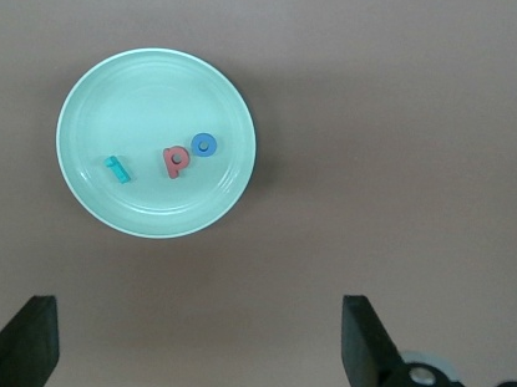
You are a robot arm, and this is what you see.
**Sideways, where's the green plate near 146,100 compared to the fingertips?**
About 7.7 cm left, I think.

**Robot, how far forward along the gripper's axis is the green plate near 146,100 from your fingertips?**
I'd say 33.4 cm.

